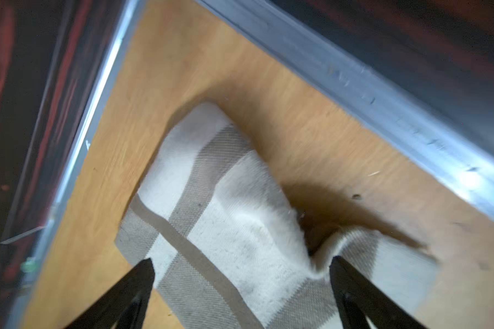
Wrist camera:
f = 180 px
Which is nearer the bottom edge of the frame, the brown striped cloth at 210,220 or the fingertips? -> The fingertips
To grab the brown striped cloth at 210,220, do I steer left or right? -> Left
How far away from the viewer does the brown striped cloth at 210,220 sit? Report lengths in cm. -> 19.7 cm
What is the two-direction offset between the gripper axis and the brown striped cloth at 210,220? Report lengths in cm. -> 2.7 cm to the left, 5.1 cm down
